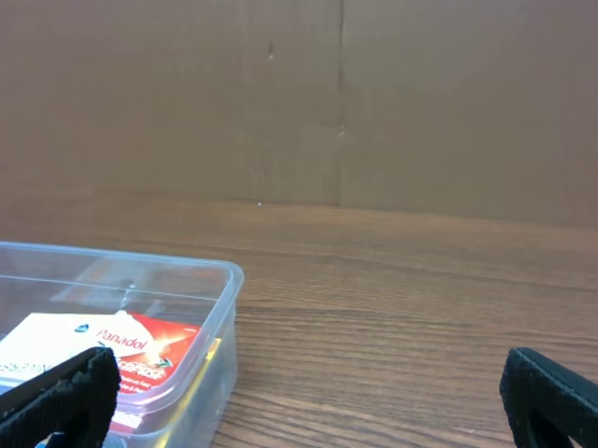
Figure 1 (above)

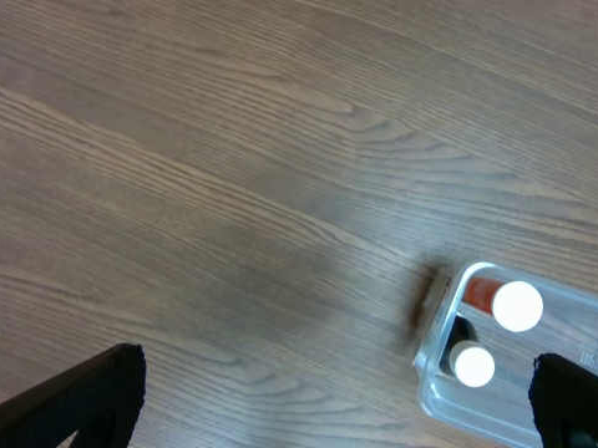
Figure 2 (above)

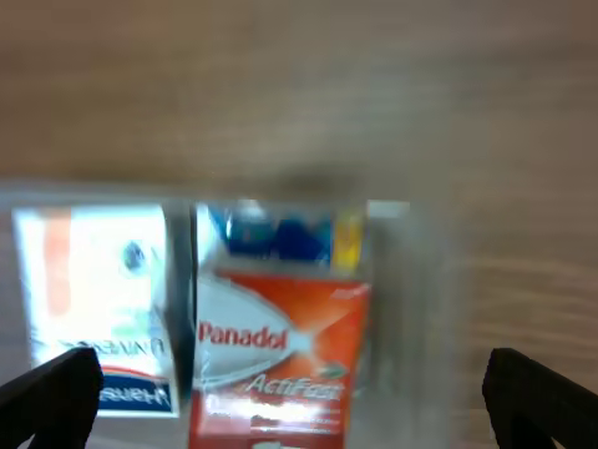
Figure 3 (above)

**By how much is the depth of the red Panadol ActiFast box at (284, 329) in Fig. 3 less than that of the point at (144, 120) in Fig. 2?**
10.3 in

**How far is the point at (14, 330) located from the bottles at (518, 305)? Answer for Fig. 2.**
18.6 in

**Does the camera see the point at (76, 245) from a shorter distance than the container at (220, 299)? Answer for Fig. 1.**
no

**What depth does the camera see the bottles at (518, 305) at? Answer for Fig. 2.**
10.4 in

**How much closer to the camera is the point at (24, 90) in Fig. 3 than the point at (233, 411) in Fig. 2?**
7.1 in

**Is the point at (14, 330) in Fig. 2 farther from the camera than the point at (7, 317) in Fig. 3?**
yes

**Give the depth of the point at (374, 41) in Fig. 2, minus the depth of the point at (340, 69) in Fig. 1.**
-5.4 in

